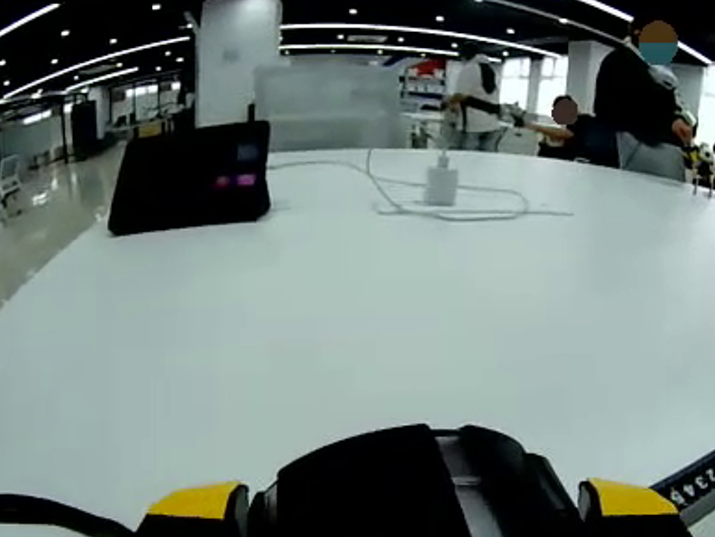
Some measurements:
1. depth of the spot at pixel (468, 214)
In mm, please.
525 mm
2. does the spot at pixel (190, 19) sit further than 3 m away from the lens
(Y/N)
Y
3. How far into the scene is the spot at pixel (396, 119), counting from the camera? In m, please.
1.187 m
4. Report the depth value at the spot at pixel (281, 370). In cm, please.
23.4 cm
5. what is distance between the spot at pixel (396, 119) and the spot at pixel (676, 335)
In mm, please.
1087 mm
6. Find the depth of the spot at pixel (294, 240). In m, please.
0.432 m
